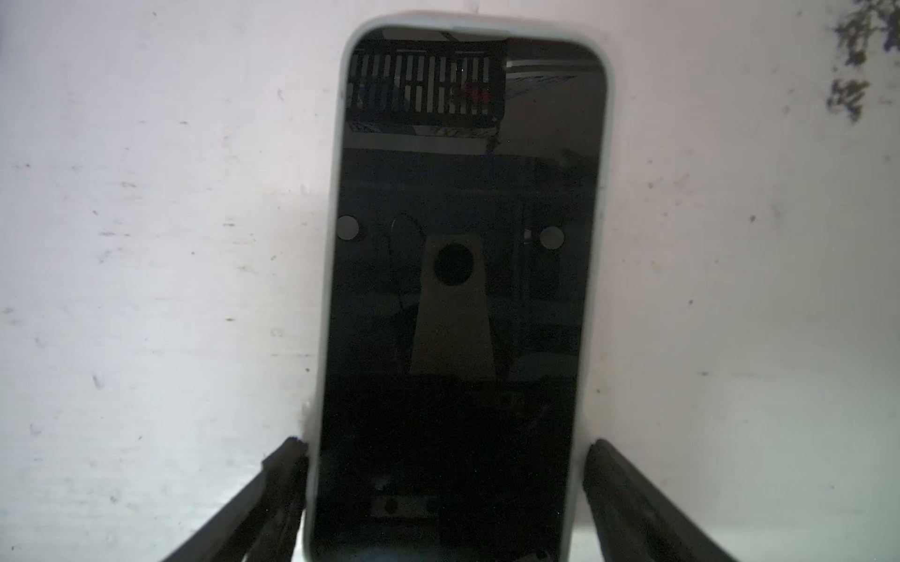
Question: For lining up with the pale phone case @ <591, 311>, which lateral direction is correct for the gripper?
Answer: Right.

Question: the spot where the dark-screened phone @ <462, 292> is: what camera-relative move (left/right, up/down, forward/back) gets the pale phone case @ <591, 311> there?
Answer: 4cm to the left, then 1cm up, then 1cm back.

